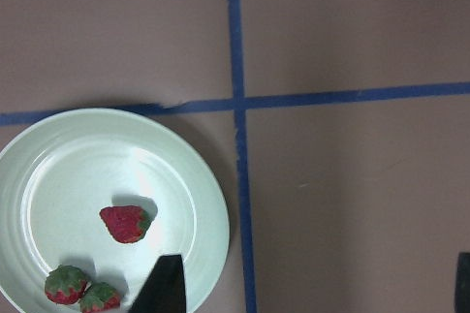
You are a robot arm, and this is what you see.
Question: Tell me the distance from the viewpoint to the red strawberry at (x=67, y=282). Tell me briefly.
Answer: Estimated at 36.6 centimeters.

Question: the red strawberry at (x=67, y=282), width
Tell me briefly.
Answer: Something like 3.0 centimeters.

